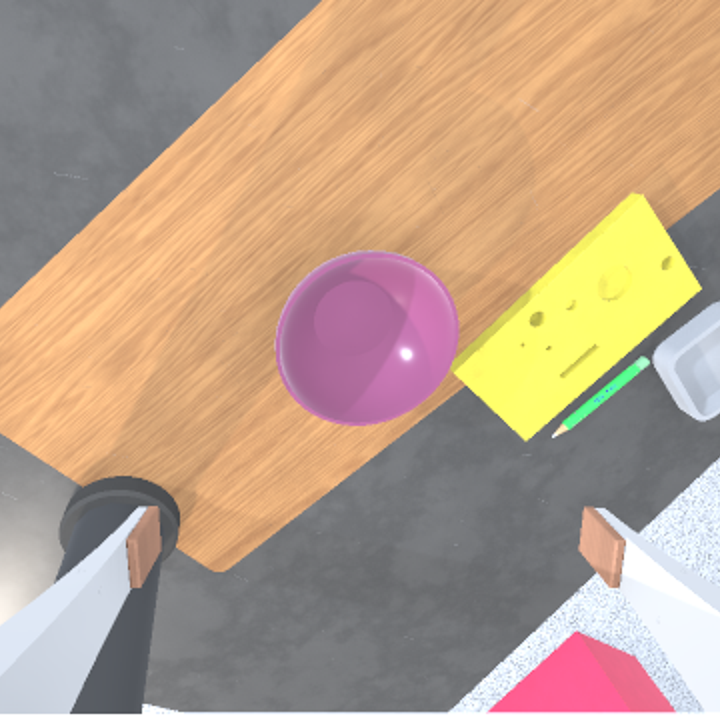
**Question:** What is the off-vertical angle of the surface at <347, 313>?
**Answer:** 90°

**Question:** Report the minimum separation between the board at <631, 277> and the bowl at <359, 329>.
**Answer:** 40 millimeters

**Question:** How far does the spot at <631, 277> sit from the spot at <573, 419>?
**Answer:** 133 millimeters

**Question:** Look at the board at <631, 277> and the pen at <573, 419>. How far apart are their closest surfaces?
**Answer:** 22 millimeters

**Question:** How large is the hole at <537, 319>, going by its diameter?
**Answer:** 14 millimeters

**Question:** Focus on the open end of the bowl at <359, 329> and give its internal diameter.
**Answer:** 119 millimeters

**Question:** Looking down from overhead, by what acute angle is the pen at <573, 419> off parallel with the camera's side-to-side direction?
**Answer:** 42°

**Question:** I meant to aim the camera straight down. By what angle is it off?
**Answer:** 29°

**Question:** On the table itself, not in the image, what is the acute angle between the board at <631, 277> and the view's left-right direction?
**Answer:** 44°

